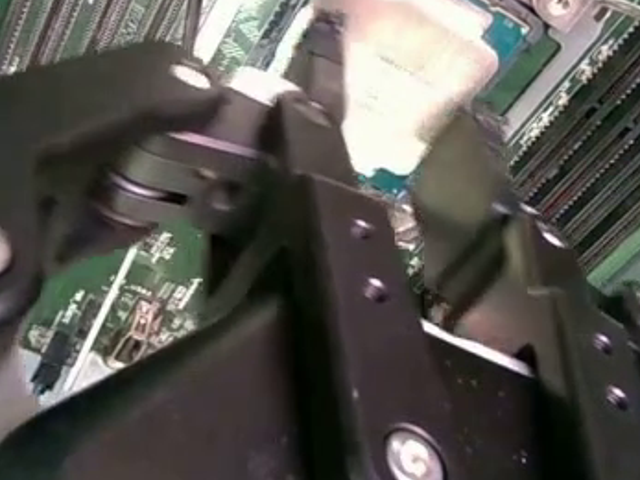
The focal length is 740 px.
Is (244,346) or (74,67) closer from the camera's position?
(244,346)

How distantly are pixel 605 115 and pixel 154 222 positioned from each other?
11.4 cm

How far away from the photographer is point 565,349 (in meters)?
0.091

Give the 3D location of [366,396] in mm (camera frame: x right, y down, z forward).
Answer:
(4, 14, 67)

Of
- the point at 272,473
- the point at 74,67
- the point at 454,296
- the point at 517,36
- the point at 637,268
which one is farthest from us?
the point at 637,268

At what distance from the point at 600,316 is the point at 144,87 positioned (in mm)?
70

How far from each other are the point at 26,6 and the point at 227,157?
83 millimetres

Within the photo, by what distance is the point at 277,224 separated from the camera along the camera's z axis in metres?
0.095

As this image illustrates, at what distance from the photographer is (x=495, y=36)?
0.152m

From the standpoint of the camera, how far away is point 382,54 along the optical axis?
0.154 metres

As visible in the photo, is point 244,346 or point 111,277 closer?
point 244,346

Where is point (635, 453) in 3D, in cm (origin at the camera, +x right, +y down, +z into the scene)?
(3.3, 2.2, 8.0)

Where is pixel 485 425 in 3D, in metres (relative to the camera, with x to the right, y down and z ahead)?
(0.018, 0.020, 0.082)

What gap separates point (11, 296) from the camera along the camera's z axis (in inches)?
2.56

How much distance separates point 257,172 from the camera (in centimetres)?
10.5

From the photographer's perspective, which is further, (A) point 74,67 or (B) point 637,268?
(B) point 637,268

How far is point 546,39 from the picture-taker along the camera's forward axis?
15.8 cm

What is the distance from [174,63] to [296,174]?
3.0 centimetres

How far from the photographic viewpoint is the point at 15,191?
7.4cm

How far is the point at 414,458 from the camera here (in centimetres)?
6.5

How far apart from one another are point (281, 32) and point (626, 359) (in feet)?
0.321

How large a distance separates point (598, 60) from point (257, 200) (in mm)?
96

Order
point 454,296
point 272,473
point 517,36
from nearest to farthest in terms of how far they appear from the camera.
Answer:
1. point 272,473
2. point 454,296
3. point 517,36
